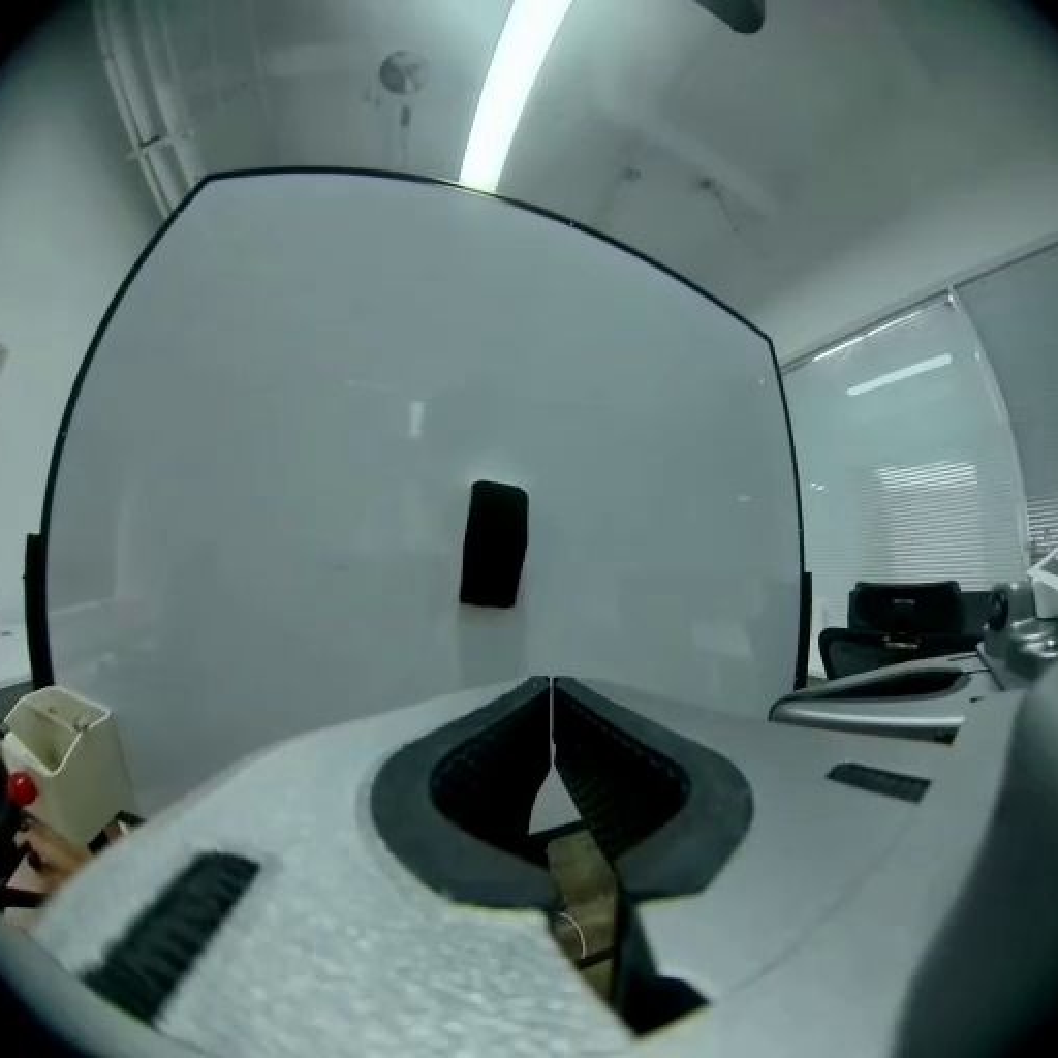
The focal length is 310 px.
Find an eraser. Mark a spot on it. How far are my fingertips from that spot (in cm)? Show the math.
Where the fingertips would meet: at (570, 670), depth ≈ 11.0 cm
Eraser: at (492, 544), depth ≈ 26.4 cm
Ahead = object depth - fingertip depth = 26.4 - 11.0 = 15.4 cm
Right of the fingertips ≈ -5.6 cm
Down from the fingertips ≈ -3.9 cm
Straight-line distance = √(ahead² + right² + down²) = √(15.4² + (-5.6)² + (-3.9)²) = 16.8 cm
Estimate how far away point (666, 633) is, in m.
0.371
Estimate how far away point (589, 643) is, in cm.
32.6
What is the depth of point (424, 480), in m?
0.277
